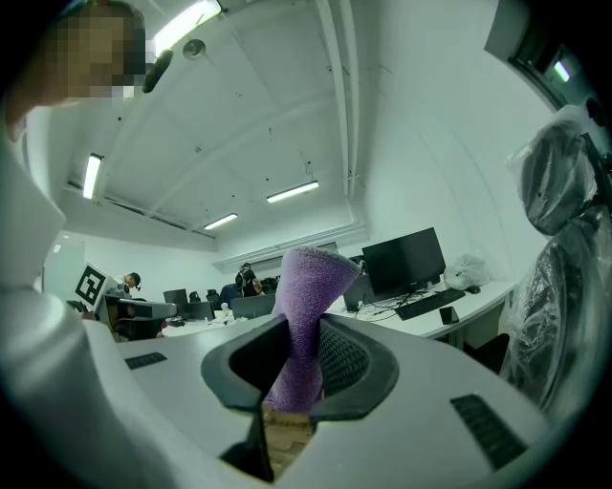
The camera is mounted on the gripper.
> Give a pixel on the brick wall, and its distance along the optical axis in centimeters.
I can't tell, because I don't see any brick wall.
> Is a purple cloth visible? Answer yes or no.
Yes.
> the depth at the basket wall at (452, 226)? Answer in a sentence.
I can't see the basket wall here.
